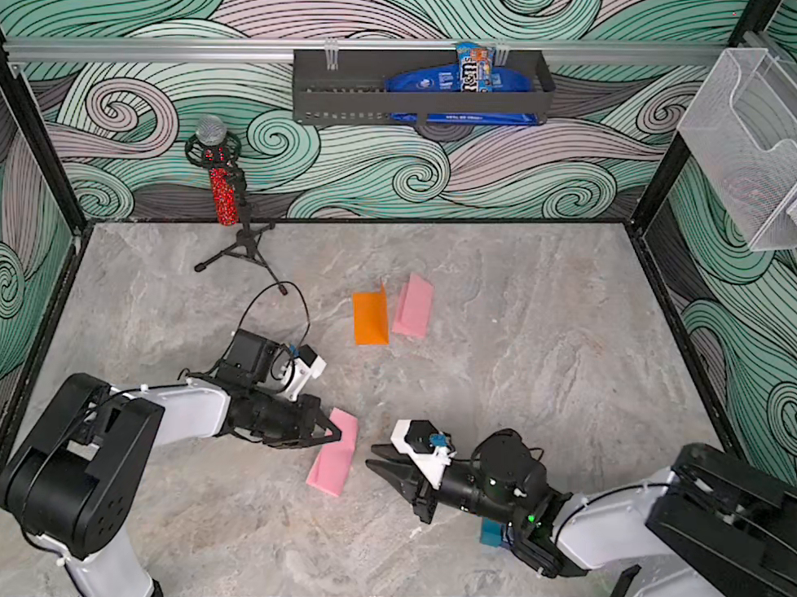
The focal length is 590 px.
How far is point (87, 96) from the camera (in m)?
1.06
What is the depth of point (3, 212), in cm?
101.9
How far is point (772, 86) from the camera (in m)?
0.86
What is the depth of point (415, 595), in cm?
79.3
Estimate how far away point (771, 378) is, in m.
0.92
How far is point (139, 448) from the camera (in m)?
0.49
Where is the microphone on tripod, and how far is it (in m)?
(213, 147), 1.003 m
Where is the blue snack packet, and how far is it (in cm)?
(475, 72), 91.7 cm
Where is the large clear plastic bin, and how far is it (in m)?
(754, 141), 0.801 m
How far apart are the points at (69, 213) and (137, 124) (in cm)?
26.6
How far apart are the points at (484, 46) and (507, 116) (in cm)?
12.6
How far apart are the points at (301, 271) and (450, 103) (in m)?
0.43
